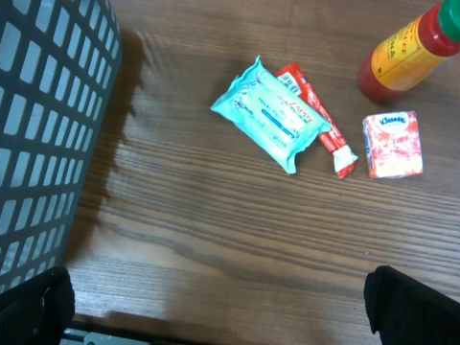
Q: To centre the grey plastic lattice basket at [19, 57] in the photo, should the camera be panned right or left?
A: left
Q: If the bottle at [458, 20] tows the wipes pack at [258, 104] behind it, which way is the pair heading in the image, right or left?
A: right
Q: To push the bottle at [458, 20] off the farther of the photo's left and right edges, which side of it do I poke, right or left?
A: right
Q: Taking the top-left corner as the origin, which would have the maximum y pixel coordinate, the wipes pack at [258, 104] or the bottle at [458, 20]?
A: the wipes pack
Q: With depth measured from the camera, does `depth(the wipes pack at [258, 104]) > depth(the bottle at [458, 20])` hold?
A: yes
